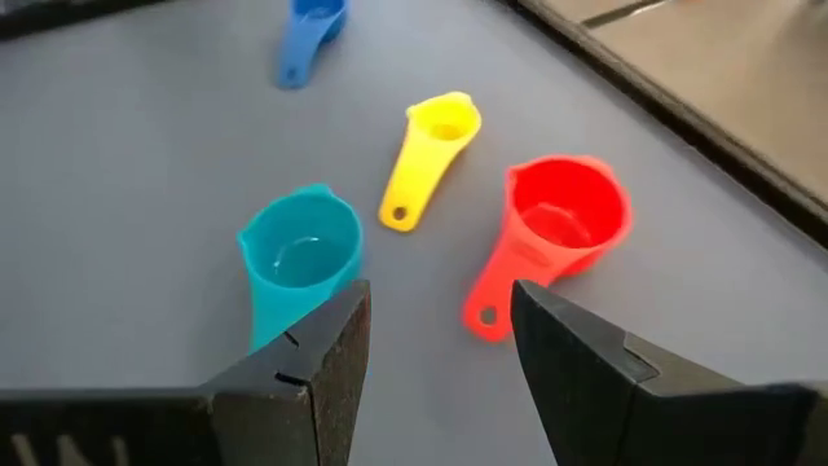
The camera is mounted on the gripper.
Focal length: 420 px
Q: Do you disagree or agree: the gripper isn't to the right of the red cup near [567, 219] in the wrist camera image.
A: agree
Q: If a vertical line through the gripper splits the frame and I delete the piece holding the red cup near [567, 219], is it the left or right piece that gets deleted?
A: right
